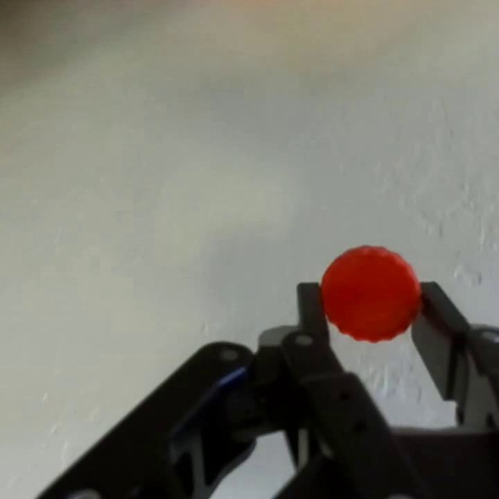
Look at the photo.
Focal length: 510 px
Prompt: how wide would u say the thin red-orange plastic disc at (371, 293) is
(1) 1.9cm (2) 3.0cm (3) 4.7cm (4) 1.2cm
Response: 2

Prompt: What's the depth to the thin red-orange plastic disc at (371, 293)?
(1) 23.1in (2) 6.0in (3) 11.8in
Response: 2

